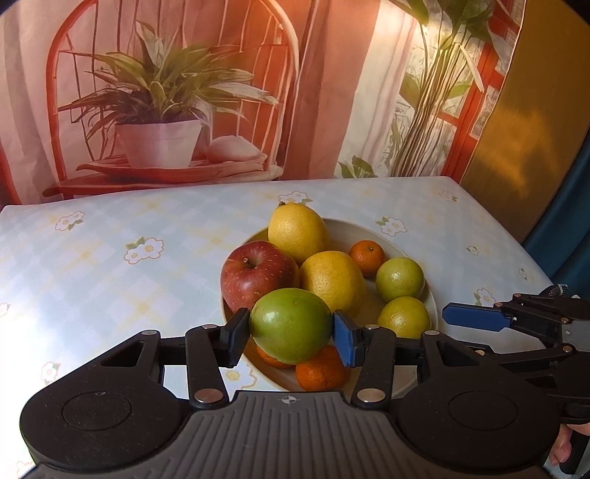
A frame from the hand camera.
**Question:** what depth is the cream plate at
a: 14.4 centimeters
b: 122.8 centimeters
c: 29.4 centimeters
d: 60.1 centimeters
**Answer:** c

**Question:** Check whether the width of the green fruit is under 2 centimeters.
a: Yes
b: No
**Answer:** b

